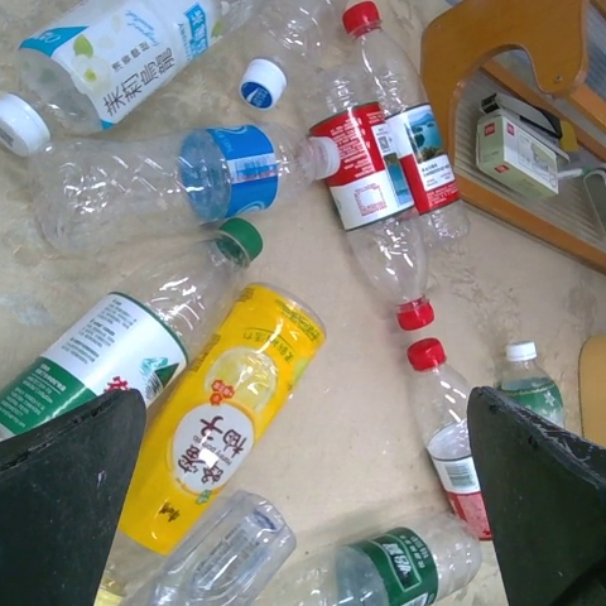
To bring the camera into contact with one of the yellow bottle located at 239,379 or the white-labelled bottle located at 439,385, which needs more travel? Answer: the white-labelled bottle
Poking the white-labelled bottle located at 439,385 so it drifts away from the yellow bottle located at 239,379: right or left side, as the camera sees it? Answer: left
Should an alarm that triggers when the white-labelled bottle located at 439,385 is right of the gripper in the camera view stay silent? Answer: no
